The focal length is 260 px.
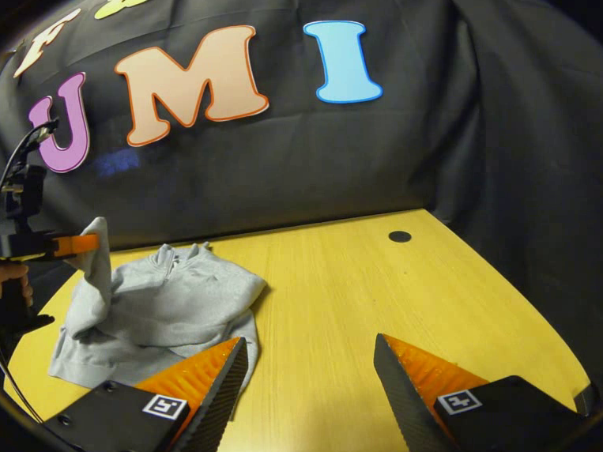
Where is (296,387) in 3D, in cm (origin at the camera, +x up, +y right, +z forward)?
(-23.5, -0.8, 26.4)

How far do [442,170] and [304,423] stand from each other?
2.481 feet

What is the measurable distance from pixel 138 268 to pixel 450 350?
2.372 ft

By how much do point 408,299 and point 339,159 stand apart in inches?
16.62

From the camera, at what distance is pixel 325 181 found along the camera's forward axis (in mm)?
649

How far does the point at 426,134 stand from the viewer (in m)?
0.603

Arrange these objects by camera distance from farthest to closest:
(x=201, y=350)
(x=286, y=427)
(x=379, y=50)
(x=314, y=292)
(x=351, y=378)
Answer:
(x=379, y=50) → (x=314, y=292) → (x=201, y=350) → (x=351, y=378) → (x=286, y=427)

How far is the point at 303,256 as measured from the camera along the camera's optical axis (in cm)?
55.9

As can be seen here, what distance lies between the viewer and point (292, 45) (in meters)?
0.501

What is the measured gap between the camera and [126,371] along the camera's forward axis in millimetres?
256

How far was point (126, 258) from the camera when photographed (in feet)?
2.203

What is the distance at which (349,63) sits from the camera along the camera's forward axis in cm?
52.9

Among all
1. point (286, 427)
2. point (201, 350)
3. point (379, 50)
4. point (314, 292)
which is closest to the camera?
point (286, 427)

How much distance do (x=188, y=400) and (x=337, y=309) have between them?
34.8 centimetres

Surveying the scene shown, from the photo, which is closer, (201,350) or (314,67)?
(201,350)

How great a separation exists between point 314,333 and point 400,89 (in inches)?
27.07

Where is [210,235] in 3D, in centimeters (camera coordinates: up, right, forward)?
(-2.8, -26.6, 70.7)

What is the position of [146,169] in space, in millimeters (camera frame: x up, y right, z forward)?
(180, -425, 586)

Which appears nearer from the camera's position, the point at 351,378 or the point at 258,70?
the point at 351,378

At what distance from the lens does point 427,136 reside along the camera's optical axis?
1.985 feet

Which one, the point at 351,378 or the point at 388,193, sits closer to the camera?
the point at 351,378

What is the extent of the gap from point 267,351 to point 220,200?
46.8 cm

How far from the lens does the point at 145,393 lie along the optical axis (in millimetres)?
62
